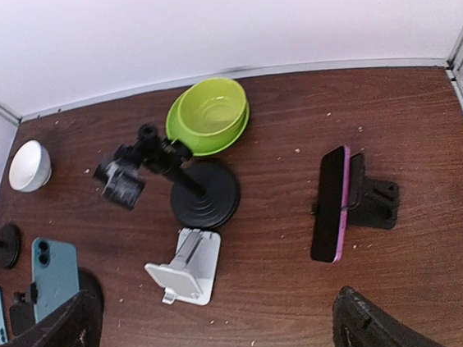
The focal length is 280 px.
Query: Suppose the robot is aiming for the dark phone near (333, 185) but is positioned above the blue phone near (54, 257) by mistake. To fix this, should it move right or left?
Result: Right
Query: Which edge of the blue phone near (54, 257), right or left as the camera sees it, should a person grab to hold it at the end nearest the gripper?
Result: Right
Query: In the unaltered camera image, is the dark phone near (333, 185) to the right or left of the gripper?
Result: Right
